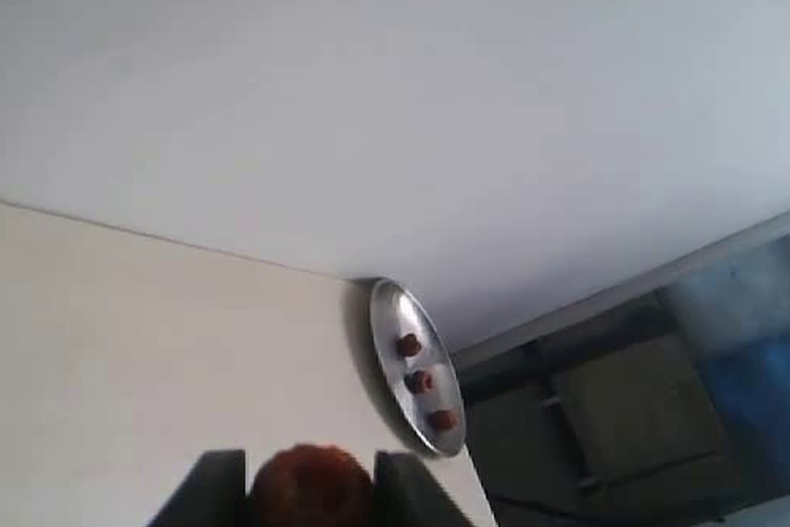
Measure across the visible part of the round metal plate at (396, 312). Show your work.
Physical size: about 19.8 cm
Edges: (375, 283), (458, 450)
Size in pixels = sqrt((458 - 375)^2 + (450 - 283)^2) = 186 px
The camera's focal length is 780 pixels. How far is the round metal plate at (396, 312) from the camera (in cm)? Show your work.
Distance from the camera = focal length * physical size / size in pixels = 780 * 19.8 / 186 = 83.0 cm
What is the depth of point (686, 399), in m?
3.40
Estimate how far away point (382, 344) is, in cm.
79.9
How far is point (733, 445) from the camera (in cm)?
329.0
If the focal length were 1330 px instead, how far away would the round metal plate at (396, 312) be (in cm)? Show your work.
Distance from the camera = focal length * physical size / size in pixels = 1330 * 19.8 / 186 = 141.6 cm
